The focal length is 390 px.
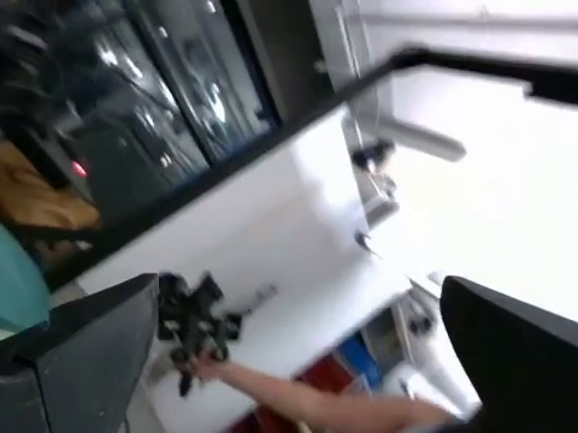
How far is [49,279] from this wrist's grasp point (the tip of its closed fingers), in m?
0.762

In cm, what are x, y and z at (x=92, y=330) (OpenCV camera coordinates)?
(-3.6, 2.1, 6.7)

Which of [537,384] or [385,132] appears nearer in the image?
[537,384]

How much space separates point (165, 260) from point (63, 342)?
2.796 meters

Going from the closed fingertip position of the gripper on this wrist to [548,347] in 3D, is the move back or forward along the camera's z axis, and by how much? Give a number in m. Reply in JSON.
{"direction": "back", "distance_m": 0.036}

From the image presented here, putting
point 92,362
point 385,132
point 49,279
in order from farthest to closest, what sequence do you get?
point 385,132 → point 49,279 → point 92,362

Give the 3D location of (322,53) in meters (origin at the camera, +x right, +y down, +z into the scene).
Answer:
(0.278, -1.407, 3.400)

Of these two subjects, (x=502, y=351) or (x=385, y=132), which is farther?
(x=385, y=132)

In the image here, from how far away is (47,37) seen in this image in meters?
0.465

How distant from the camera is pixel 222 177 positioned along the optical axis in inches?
28.33

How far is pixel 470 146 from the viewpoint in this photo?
2710mm

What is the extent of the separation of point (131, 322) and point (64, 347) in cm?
2.4

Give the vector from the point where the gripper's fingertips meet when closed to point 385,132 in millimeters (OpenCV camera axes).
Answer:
(808, -726, 3259)

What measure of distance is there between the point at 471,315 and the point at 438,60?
0.894 meters

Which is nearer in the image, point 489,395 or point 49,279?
point 489,395

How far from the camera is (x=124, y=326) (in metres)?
0.079

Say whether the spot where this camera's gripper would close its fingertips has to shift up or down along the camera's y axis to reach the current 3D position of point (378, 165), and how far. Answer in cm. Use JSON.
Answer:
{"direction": "up", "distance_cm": 46.0}

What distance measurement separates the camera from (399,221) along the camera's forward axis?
3428mm

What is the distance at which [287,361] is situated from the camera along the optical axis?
328.7cm

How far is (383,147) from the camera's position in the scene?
3389mm

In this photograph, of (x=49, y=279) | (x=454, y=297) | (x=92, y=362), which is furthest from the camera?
(x=49, y=279)

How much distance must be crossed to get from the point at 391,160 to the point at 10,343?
11.680 feet

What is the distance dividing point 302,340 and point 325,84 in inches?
88.10

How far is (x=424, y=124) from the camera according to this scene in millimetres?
3014

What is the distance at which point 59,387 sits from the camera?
58 mm

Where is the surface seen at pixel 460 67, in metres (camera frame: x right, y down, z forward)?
(0.351, -0.306, 0.830)

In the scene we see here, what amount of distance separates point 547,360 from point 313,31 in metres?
3.593
